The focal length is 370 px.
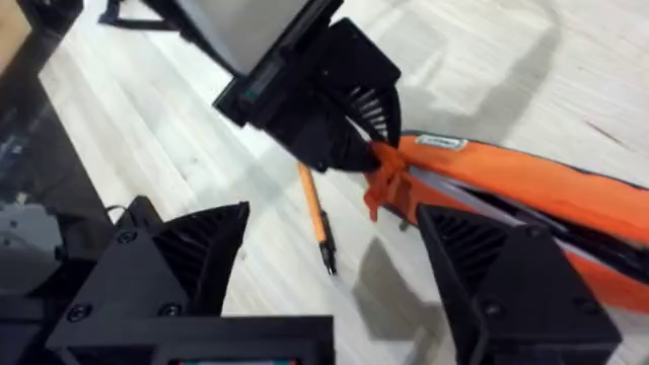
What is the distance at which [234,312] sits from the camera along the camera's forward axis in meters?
0.41

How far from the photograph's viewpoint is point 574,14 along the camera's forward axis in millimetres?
319

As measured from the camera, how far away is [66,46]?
2.332 feet

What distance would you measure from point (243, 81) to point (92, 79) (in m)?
0.58

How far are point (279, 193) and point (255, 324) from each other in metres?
0.32

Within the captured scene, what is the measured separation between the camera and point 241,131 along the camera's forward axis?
0.46m

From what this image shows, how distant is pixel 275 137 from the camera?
230 millimetres

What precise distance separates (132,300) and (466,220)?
12.7 cm

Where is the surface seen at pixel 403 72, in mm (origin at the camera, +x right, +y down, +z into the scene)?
(76, -108, 381)

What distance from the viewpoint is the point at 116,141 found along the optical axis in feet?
1.89

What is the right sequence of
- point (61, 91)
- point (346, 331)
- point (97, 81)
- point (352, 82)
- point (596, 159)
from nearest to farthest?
point (352, 82) < point (596, 159) < point (346, 331) < point (97, 81) < point (61, 91)

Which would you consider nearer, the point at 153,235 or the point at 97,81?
the point at 153,235

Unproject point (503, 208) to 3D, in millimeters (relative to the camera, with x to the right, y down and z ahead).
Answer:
(111, 20, 236)

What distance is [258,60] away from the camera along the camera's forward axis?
0.20m

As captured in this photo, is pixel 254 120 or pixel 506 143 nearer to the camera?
pixel 254 120

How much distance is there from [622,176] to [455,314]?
0.24 meters

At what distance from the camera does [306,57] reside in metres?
0.21

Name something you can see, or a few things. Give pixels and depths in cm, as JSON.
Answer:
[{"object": "bag", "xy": [527, 188], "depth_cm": 22.2}, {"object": "orange pen", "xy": [315, 215], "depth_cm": 37.9}]
